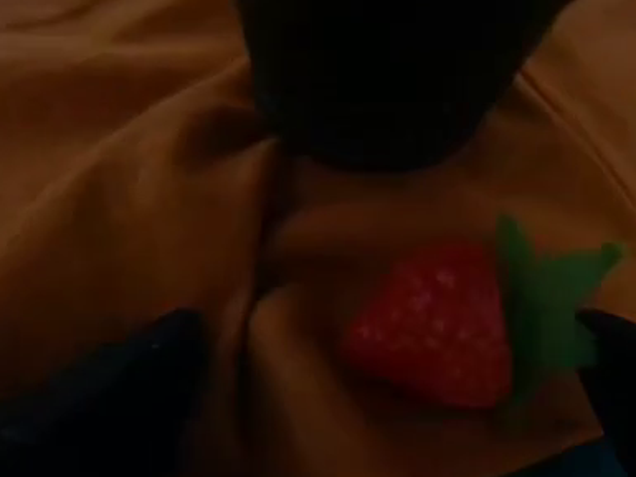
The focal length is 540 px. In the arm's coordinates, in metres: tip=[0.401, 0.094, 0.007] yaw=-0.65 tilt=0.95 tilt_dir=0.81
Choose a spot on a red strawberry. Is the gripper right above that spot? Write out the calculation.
Red strawberry: pixel (445, 322)
Going straight down, the gripper lands at: (390, 339)
Offset right in the picture ~ 0.008 m
Offset up in the picture ~ -0.002 m
Picture right, in the arm's axes = (cos(yaw), sin(yaw)) = (cos(-0.65), sin(-0.65)) = (0.796, -0.605)
Picture up, in the arm's axes = (-sin(yaw), cos(yaw)) = (0.605, 0.796)
Move = offset right * picture right + offset up * picture up = 0.008 * (0.796, -0.605) + (-0.002) * (0.605, 0.796) = (0.005, -0.006) m
Goal = tip + move = (0.401, 0.094) + (0.005, -0.006) = (0.406, 0.088) m
Distance to move = sqrt(0.005**2 + (-0.006)**2) = 0.008 m
Lined up (within 0.02 m)? 0.008 < 0.02, so yes
